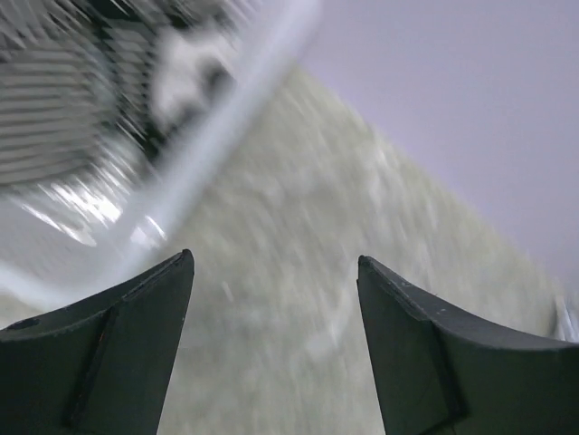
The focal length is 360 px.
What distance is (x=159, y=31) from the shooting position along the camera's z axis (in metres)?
0.329

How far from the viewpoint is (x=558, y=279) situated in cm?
59.3

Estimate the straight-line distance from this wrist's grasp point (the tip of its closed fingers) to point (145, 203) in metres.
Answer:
0.237

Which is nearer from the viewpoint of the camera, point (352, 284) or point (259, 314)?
point (259, 314)

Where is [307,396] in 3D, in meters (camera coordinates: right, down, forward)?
(0.022, 0.206, 0.411)

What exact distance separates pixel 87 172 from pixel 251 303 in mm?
206

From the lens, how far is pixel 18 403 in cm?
5.9

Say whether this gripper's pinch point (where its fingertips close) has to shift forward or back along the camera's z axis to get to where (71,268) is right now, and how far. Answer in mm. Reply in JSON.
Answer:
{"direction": "forward", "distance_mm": 118}

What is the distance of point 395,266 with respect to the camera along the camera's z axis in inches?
18.66

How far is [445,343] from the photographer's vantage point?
6.8 cm

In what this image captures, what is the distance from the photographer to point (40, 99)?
29.7cm

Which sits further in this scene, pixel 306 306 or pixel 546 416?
pixel 306 306

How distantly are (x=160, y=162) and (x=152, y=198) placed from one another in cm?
3.6

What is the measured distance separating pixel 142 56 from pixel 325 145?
22.1 centimetres

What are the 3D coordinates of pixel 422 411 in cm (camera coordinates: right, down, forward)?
(3.0, 4.2, 7.7)

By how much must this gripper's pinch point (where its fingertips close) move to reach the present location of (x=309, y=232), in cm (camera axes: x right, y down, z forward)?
(3.2, -0.3, 27.4)

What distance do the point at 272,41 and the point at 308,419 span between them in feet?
1.347

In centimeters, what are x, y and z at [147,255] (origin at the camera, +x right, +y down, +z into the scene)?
(-13.7, 3.4, 34.1)

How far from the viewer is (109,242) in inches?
12.34

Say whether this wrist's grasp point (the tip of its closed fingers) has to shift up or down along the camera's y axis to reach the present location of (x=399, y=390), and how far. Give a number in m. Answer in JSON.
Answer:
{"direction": "down", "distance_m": 0.027}

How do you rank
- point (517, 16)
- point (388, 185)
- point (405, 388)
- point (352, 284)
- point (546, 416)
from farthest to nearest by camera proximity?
point (388, 185) > point (352, 284) > point (517, 16) > point (405, 388) > point (546, 416)

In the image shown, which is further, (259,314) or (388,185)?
(388,185)

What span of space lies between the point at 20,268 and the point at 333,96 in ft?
1.213

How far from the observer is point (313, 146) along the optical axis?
0.431m

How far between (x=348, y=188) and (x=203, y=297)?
0.220 metres

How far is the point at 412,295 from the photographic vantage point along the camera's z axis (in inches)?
3.90

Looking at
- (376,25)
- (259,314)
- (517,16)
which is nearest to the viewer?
(517,16)
